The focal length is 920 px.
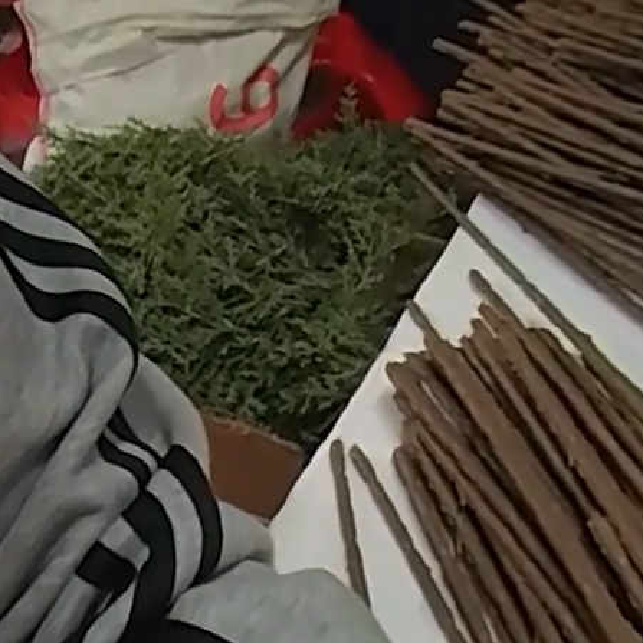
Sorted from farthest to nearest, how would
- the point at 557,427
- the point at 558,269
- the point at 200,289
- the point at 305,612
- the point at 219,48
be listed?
1. the point at 219,48
2. the point at 200,289
3. the point at 558,269
4. the point at 557,427
5. the point at 305,612

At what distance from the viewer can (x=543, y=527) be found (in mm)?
330

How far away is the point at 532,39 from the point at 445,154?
13.0 centimetres

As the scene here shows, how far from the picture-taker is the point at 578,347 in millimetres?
424

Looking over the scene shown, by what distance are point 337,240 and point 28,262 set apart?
1.867ft

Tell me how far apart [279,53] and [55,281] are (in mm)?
955

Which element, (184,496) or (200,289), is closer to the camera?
(184,496)

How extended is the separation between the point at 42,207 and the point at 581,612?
0.224 meters

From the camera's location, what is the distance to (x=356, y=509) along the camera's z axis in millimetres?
386

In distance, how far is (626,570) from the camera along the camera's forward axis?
1.010 feet

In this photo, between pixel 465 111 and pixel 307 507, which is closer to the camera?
pixel 307 507

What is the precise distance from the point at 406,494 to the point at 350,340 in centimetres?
33.0

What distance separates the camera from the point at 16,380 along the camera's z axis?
261 millimetres

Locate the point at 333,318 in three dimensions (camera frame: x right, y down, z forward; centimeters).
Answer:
(0.9, -0.2, 72.6)

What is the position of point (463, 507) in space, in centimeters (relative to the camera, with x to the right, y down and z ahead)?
(5.5, 7.1, 35.8)

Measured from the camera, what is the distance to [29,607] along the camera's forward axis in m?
0.269

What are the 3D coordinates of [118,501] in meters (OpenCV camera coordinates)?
(-0.061, 0.054, 0.274)

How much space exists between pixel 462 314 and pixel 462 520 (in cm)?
15.3

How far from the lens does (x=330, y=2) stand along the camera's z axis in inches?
47.13

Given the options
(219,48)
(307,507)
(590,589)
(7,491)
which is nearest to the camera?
(7,491)

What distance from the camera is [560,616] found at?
12.36 inches

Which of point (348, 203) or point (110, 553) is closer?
point (110, 553)

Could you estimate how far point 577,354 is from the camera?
42.3 cm
